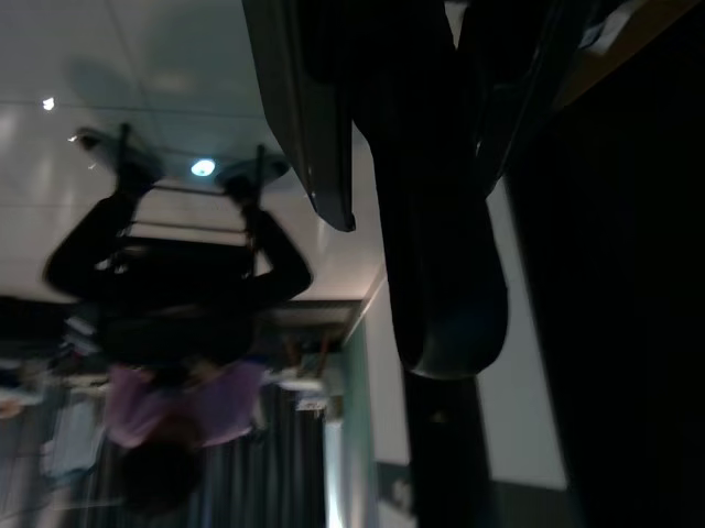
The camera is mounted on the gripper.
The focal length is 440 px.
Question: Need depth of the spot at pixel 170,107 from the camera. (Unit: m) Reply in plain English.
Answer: From the lens, the spot at pixel 170,107 is about 1.045 m away.

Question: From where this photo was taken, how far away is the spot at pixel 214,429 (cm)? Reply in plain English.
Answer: The distance between the lens and the spot at pixel 214,429 is 114.4 cm.

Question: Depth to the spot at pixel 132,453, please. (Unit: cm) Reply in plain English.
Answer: The camera sees the spot at pixel 132,453 at a depth of 97.1 cm.

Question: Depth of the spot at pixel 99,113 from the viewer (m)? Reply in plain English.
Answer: The spot at pixel 99,113 has a depth from the camera of 1.041 m.

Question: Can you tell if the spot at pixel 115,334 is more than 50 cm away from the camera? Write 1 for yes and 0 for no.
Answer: 1

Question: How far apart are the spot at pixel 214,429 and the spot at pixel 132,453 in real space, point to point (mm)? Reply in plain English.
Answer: The distance separating the spot at pixel 214,429 and the spot at pixel 132,453 is roughly 215 mm.

